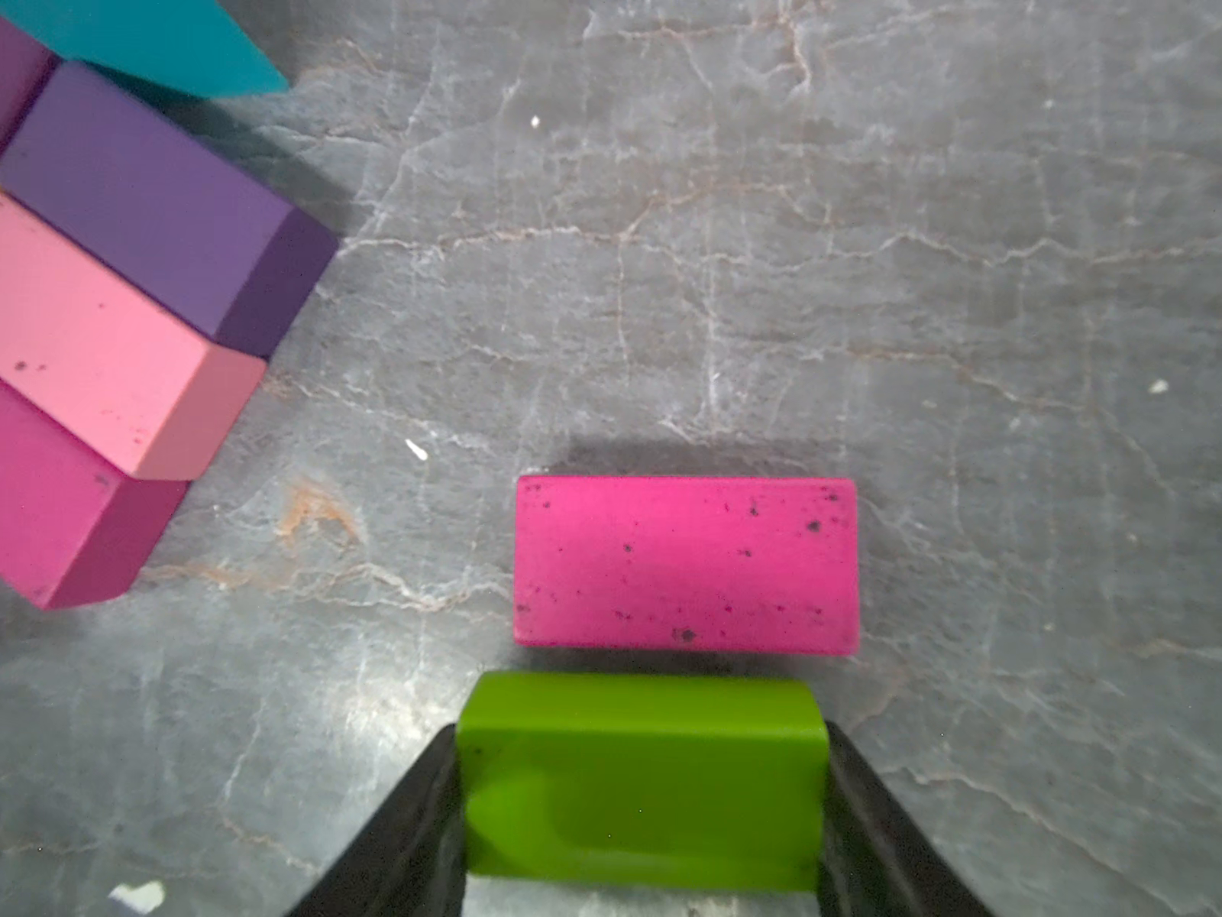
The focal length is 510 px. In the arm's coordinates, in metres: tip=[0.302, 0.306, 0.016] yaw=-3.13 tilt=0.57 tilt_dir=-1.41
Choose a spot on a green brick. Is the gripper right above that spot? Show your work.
Green brick: at (639, 778)
Where the gripper would land: (641, 749)
Error right in the image ≈ 0.000 m
Error up in the image ≈ 0.000 m
Image right, in the arm's axes = (cos(yaw), sin(yaw)) = (cos(-3.13), sin(-3.13)) = (-1.000, -0.012)
Image up, in the arm's axes = (-sin(yaw), cos(yaw)) = (0.012, -1.000)
Move = error right × image right + error up × image up = 0.000 × (-1.000, -0.012) + 0.000 × (0.012, -1.000) = (0.000, 0.000) m
Goal = tip + move = (0.302, 0.306) + (0.000, 0.000) = (0.302, 0.306) m
Length of the move = √(0.000² + 0.000²) = 0.000 m
Lined up (within 0.02 m)? 0.000 < 0.02, so yes
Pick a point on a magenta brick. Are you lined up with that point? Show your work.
Magenta brick: at (686, 566)
Where the gripper would land: (641, 749)
Error right in the image ≈ 0.008 m
Error up in the image ≈ 0.032 m
Image right, in the arm's axes = (cos(yaw), sin(yaw)) = (cos(-3.13), sin(-3.13)) = (-1.000, -0.012)
Image up, in the arm's axes = (-sin(yaw), cos(yaw)) = (0.012, -1.000)
Move = error right × image right + error up × image up = 0.008 × (-1.000, -0.012) + 0.032 × (0.012, -1.000) = (-0.008, -0.032) m
Goal = tip + move = (0.302, 0.306) + (-0.008, -0.032) = (0.294, 0.274) m
Length of the move = √((-0.008)² + (-0.032)²) = 0.033 m
Lined up (within 0.02 m)? 0.033 ≥ 0.02, so no
